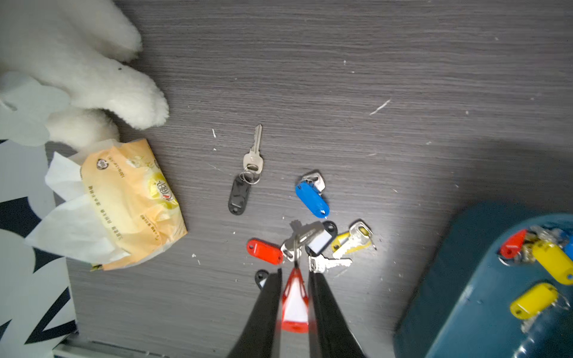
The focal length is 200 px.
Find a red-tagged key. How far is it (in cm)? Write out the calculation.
Location: (261, 250)
Edge pixels: (247, 244), (283, 258)
Size in pixels = √((283 - 247)² + (258 - 244)²) = 39 px
Physical size ≈ 4.9 cm
Depth = focal length · physical size / size in pixels = 200 · 4.9 / 39 = 25.1 cm
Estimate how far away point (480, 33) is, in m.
0.185
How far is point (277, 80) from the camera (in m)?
0.216
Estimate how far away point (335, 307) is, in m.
0.070
